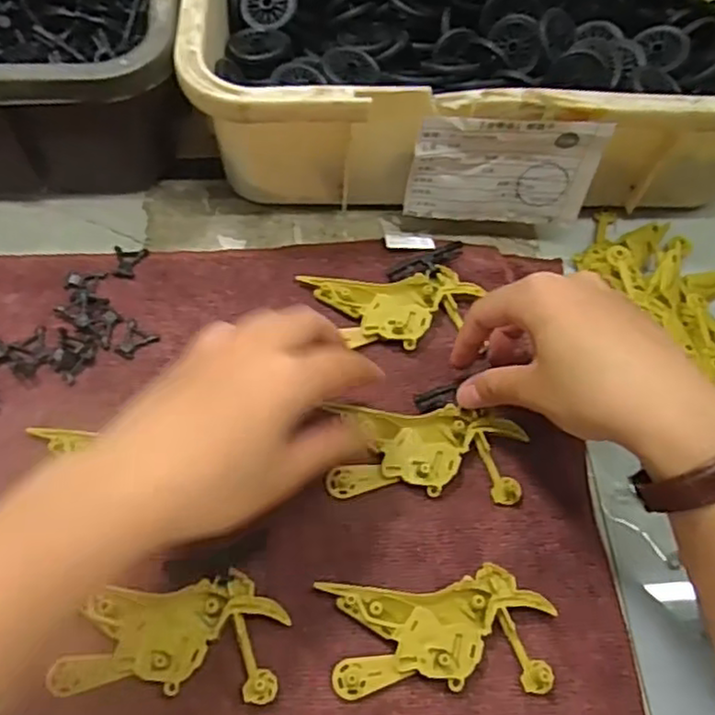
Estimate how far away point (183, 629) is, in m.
0.304
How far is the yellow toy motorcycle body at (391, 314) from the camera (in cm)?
39.1
